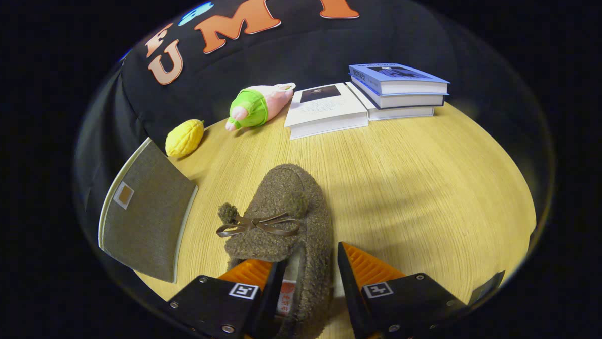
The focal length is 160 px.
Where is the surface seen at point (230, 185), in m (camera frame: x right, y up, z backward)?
(-0.137, -0.033, -0.297)

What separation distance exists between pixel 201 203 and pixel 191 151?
1.095ft

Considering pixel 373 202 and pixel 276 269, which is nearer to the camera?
pixel 276 269

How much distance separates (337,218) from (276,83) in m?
0.643

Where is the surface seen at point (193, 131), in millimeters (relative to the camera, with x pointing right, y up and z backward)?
(-384, 158, -484)

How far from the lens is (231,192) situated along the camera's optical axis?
0.279 metres

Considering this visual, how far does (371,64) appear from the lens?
359mm

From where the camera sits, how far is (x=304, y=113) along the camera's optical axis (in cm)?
33.0

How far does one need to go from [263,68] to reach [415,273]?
775 millimetres

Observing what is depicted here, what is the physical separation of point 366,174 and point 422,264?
0.152 meters

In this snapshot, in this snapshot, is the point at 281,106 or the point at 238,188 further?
the point at 281,106

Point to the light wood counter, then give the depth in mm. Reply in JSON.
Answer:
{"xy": [414, 191], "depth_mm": 167}

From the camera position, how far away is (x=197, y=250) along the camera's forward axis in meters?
0.201

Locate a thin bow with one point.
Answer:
(280, 226)

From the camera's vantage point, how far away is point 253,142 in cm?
38.6

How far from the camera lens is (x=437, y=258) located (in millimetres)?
97

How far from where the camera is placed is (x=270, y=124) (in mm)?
422

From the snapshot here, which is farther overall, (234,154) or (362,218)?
(234,154)

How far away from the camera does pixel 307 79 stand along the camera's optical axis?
22.46 inches
